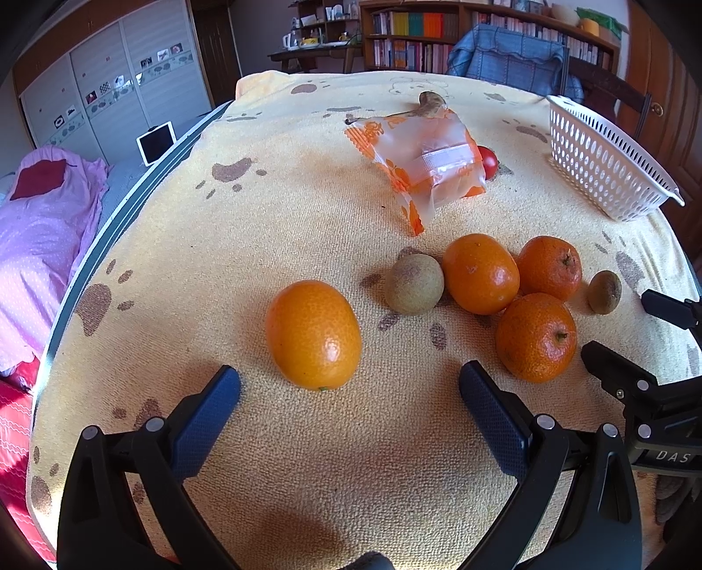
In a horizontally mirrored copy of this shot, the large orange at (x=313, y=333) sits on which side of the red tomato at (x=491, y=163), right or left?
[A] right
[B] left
[A] right
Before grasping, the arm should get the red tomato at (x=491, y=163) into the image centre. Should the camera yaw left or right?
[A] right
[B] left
[A] right
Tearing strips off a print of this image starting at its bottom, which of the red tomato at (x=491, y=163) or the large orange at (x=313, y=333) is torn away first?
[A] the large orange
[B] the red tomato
[A] the large orange
